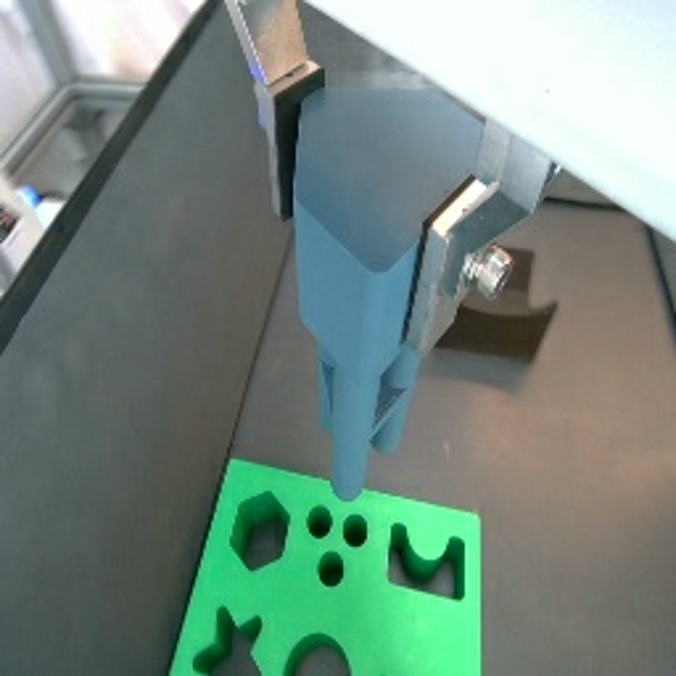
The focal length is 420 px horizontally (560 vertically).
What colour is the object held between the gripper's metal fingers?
Greyish blue

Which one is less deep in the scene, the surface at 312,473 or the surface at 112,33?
the surface at 312,473

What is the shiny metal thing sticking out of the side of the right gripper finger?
A bolt

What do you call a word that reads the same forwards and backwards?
A palindrome

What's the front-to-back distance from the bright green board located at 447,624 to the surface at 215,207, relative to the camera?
18.5 cm

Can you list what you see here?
A blue piece with prongs held in a metal gripper, a green board with shaped holes, a dark brown curved piece, and a dark grey surface and wall.

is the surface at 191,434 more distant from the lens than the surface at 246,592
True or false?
true

